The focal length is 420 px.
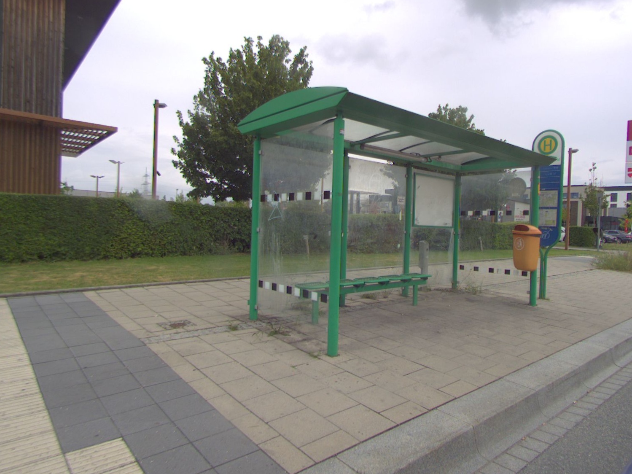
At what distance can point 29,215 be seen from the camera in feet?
29.6

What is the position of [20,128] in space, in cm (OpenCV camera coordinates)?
(-962, -338, 1380)

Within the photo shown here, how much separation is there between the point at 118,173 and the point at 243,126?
36155 millimetres

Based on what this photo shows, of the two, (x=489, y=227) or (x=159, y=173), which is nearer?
(x=159, y=173)

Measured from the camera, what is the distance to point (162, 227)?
35.2 feet

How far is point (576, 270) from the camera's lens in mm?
11741

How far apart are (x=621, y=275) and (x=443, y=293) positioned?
22.8 feet

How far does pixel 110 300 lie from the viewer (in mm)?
5861

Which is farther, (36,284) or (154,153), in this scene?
(154,153)

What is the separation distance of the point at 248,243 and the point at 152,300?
7.06m

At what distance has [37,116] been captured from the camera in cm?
1326

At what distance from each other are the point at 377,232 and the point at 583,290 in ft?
26.3

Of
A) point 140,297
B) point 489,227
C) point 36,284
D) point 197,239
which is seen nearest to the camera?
point 140,297

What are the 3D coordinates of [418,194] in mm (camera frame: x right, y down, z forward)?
(1782, -711, 7245)

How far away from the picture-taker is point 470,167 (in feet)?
25.4

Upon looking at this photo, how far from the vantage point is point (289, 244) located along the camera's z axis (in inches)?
519

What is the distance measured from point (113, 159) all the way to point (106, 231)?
3011 cm

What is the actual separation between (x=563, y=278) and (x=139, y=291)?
9333mm

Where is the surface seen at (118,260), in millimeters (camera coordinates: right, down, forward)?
(-4508, 516, 9677)

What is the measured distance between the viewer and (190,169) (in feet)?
43.7

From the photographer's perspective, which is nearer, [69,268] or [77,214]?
[69,268]

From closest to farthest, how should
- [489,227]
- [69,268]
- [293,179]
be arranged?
[69,268] < [293,179] < [489,227]

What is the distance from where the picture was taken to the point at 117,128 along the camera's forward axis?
14.7m
